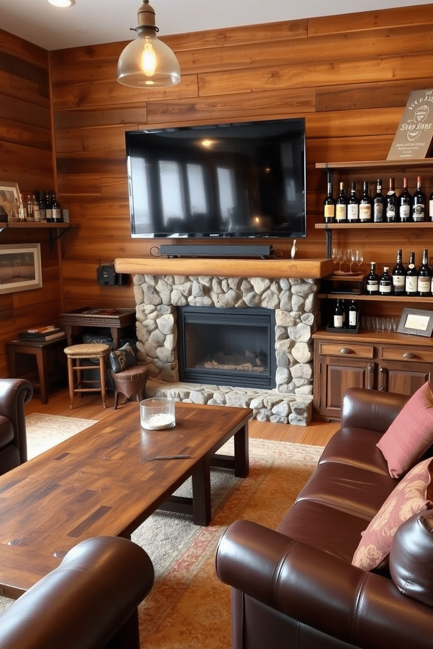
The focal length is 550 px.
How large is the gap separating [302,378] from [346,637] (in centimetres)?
286

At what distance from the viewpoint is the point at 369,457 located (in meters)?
2.38

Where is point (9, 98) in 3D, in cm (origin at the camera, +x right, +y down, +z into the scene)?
(-168, -184, 443)

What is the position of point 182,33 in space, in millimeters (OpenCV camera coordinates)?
(-279, -2375, 4384)

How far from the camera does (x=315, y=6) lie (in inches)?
151

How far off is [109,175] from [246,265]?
169 centimetres

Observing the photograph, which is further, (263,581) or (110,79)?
(110,79)

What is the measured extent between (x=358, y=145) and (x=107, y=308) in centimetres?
258

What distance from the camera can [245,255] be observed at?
415 cm

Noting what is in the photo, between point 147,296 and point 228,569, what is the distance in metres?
3.24

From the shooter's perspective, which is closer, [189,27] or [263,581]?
[263,581]

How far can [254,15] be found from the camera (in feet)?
13.1

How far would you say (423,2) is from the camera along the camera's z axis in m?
3.72

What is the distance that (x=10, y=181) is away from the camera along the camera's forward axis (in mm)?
4483

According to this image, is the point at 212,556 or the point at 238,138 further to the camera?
the point at 238,138

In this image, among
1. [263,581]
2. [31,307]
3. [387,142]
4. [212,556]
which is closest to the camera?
[263,581]

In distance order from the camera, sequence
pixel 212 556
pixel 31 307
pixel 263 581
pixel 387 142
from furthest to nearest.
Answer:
pixel 31 307, pixel 387 142, pixel 212 556, pixel 263 581

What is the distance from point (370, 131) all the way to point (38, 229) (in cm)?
292

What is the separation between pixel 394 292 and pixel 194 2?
250 cm

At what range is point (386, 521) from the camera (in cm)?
153

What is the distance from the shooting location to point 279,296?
4178 millimetres

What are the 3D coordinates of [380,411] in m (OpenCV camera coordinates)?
(0.79, 0.42, 2.66)

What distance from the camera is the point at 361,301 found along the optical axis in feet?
13.9
